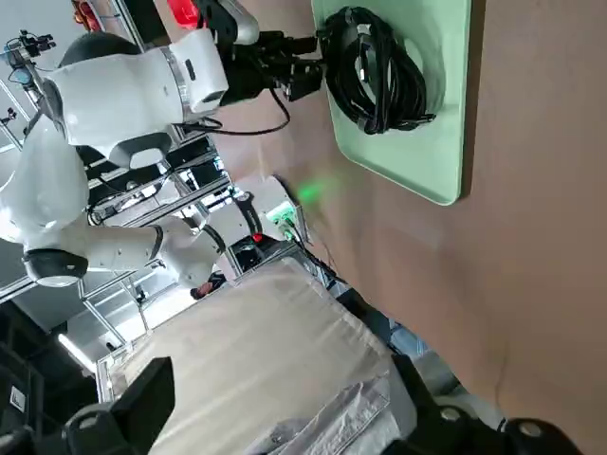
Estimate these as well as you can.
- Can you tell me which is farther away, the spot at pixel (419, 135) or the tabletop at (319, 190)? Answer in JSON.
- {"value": "tabletop at (319, 190)"}
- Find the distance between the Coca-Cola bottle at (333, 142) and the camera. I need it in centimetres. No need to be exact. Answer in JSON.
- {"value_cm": null}
